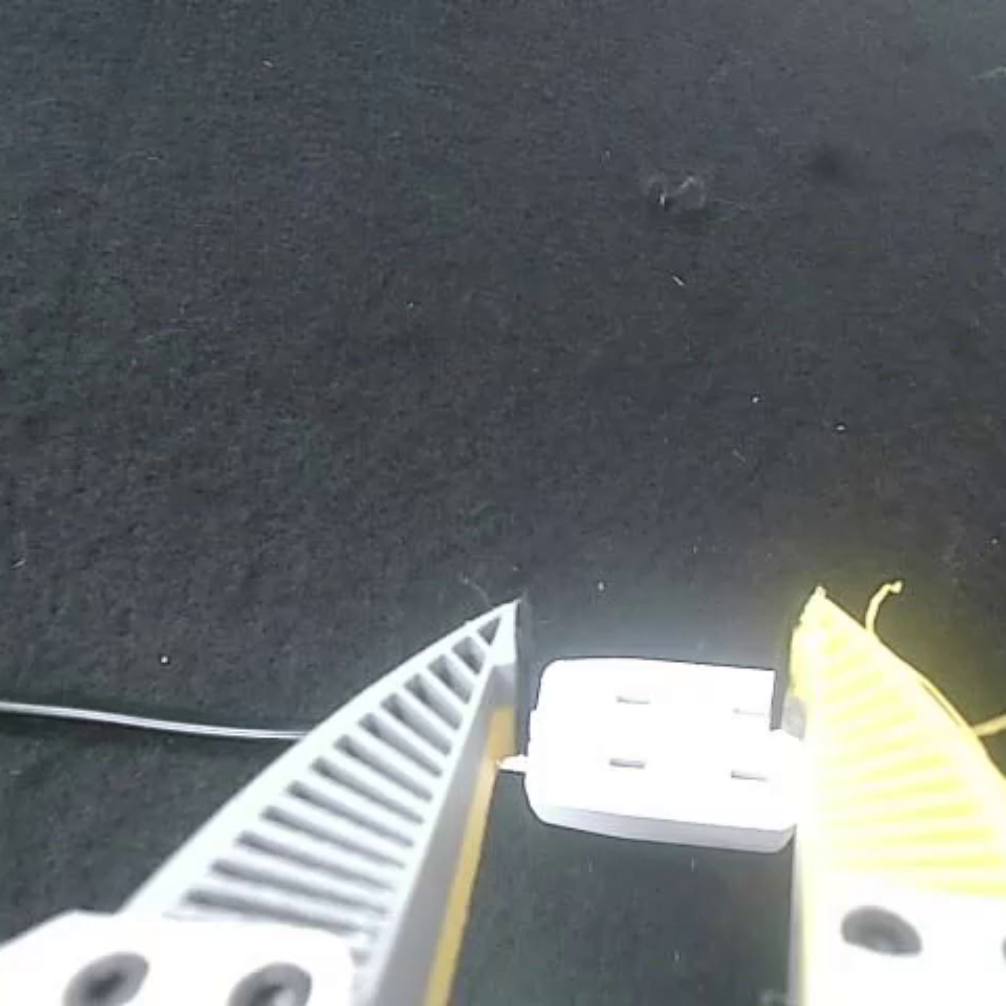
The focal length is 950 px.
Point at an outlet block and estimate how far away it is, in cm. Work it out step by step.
Location: (659, 751)
Endpoints: (654, 841), (670, 661)
Size in pixels = √((670 − 654)² + (841 − 661)²) = 181 px
Real size ≈ 3.2 cm
Distance from the camera = focal length × real size / size in pixels = 950 × 3.2 / 181 = 16.8 cm
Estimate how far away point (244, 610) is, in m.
0.201
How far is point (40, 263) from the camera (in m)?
0.251
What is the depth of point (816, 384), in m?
0.253
